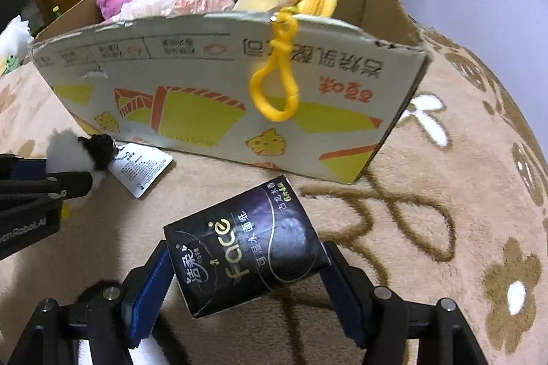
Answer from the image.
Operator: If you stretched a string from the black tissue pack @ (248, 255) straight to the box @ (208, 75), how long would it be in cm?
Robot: 8.1 centimetres
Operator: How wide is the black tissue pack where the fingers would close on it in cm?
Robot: 4.4 centimetres
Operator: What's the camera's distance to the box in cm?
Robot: 10.5 centimetres
